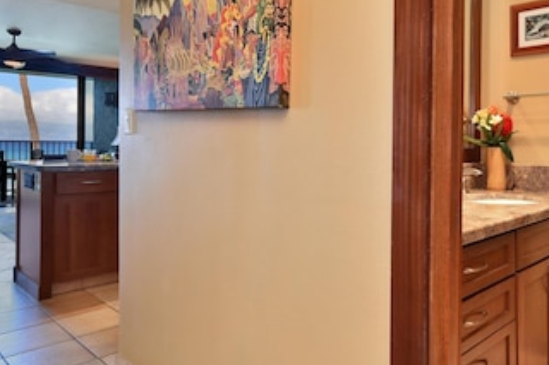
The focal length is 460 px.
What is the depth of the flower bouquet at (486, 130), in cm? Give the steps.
Edges: (506, 111), (506, 159)
Physical span ~ 25.2 cm
Span in pixels = 159 - 111 = 48 px
Distance = focal length * physical span / span in pixels = 460 * 25.2 / 48 = 241.5 cm
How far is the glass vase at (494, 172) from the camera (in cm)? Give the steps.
Edges: (496, 147), (496, 191)
Physical span ~ 23.6 cm
Span in pixels = 191 - 147 = 44 px
Distance = focal length * physical span / span in pixels = 460 * 23.6 / 44 = 246.7 cm
